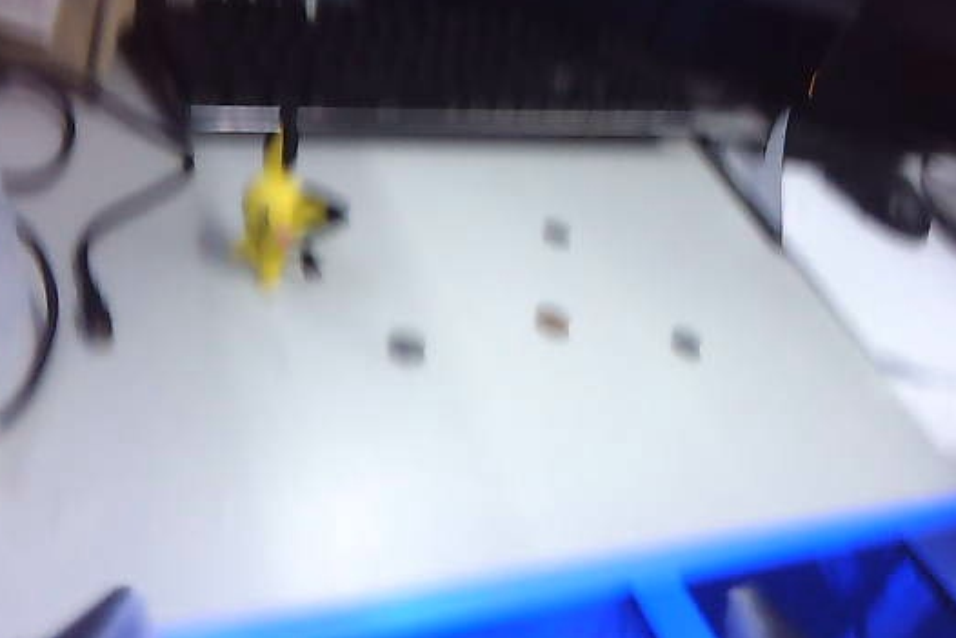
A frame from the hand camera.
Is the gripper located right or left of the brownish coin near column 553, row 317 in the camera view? left
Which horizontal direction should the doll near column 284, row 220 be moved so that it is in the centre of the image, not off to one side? right
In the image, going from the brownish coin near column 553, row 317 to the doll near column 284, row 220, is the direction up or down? up
